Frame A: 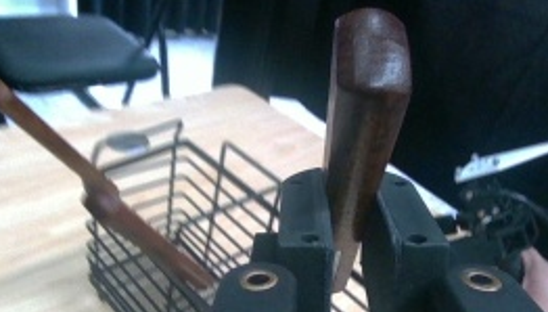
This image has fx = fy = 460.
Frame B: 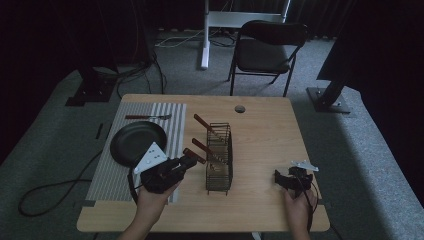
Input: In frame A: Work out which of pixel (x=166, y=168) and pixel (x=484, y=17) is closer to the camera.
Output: Checking pixel (x=166, y=168) against pixel (x=484, y=17), the one with less depth is pixel (x=166, y=168).
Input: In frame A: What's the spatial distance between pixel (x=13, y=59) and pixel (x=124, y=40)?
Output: The real-world distance between pixel (x=13, y=59) and pixel (x=124, y=40) is approximately 0.30m.
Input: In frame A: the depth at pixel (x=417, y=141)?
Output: From where the picture was taken, pixel (x=417, y=141) is about 1.45m away.
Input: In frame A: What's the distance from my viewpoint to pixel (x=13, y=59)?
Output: Measured from the camera, pixel (x=13, y=59) is 1.06m away.
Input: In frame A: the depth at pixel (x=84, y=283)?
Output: From the lens, pixel (x=84, y=283) is about 0.37m away.
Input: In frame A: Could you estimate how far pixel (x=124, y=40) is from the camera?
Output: Pixel (x=124, y=40) has a depth from the camera of 1.29m.
